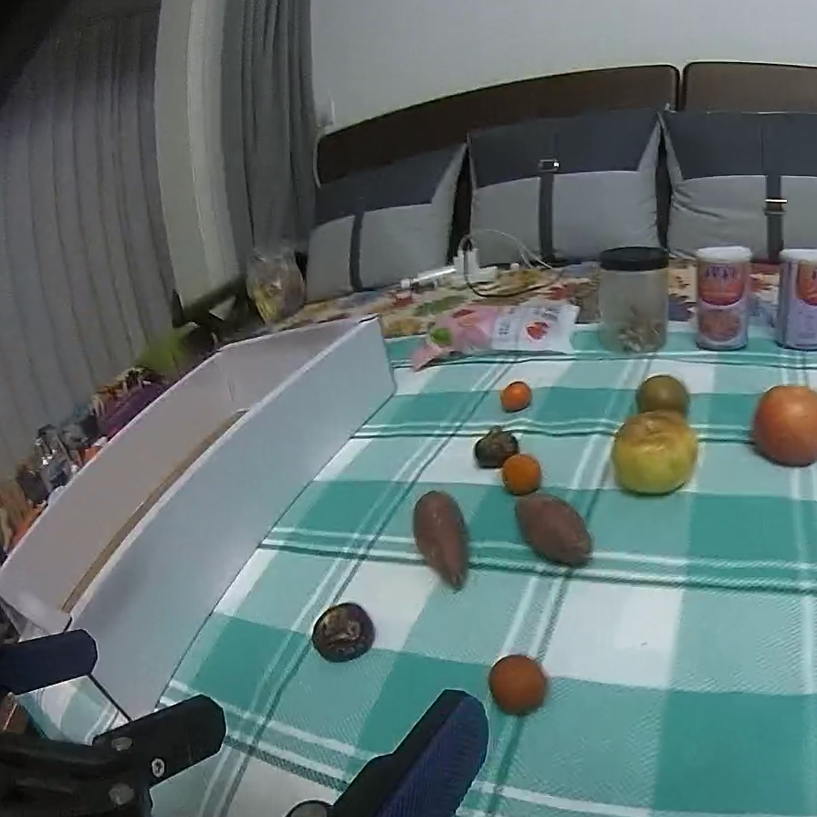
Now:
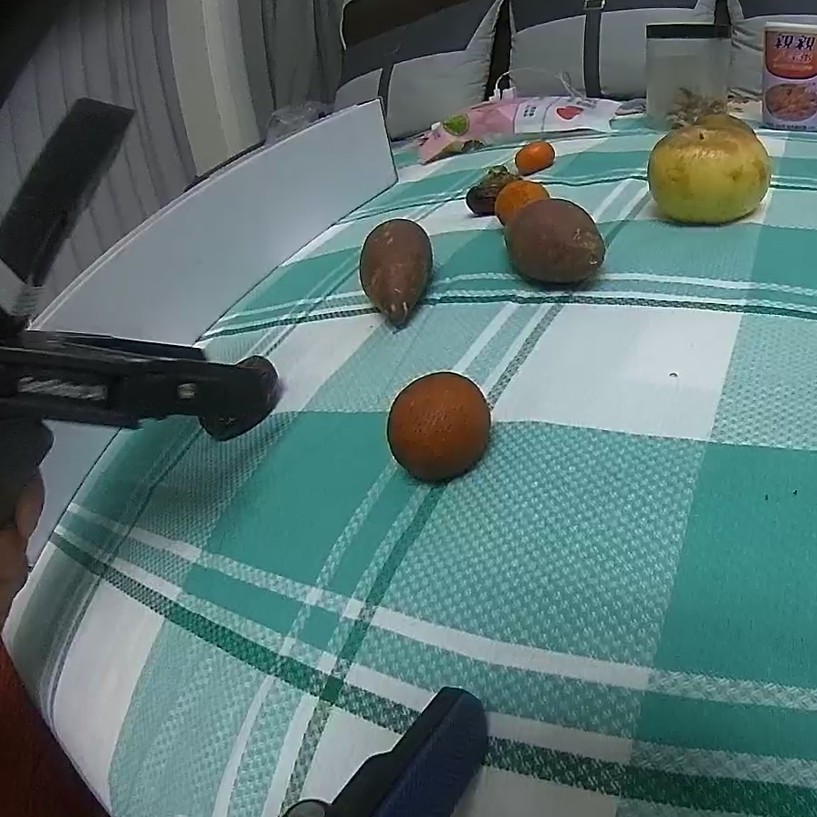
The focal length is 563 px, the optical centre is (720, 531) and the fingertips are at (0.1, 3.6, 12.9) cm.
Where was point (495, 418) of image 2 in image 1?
[545, 674]
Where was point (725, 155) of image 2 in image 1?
[666, 449]
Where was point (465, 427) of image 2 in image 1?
[536, 688]
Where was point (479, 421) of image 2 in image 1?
[541, 681]
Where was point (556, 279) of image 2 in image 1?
[561, 560]
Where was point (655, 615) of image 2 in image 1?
[649, 785]
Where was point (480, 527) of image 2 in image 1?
[551, 741]
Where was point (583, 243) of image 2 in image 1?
[579, 543]
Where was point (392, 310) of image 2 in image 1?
[453, 579]
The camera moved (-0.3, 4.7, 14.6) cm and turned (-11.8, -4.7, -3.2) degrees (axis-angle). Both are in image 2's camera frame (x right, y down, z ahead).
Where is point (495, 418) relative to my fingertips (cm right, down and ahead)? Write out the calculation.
Same point in image 1: (545, 674)
Lens distortion: too large to triangulate
Depth: about 16.9 cm
Right of the camera: about -7.3 cm
Down from the camera: about -3.7 cm
From the fingertips = (right, down, depth) - fingertips = (-7.3, -3.7, 16.9) - (0.1, 3.6, 12.9) = (-7.4, -7.3, 4.0) cm
Between the fingers? no
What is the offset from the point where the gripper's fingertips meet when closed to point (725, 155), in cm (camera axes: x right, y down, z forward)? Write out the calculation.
Same point in image 1: (666, 449)
Lens distortion: too large to triangulate
Depth: about 23.6 cm
Right of the camera: about 0.2 cm
Down from the camera: about -18.8 cm
From the fingertips = (right, down, depth) - fingertips = (0.2, -18.8, 23.6) - (0.1, 3.6, 12.9) = (0.1, -22.4, 10.7) cm
Between the fingers? no
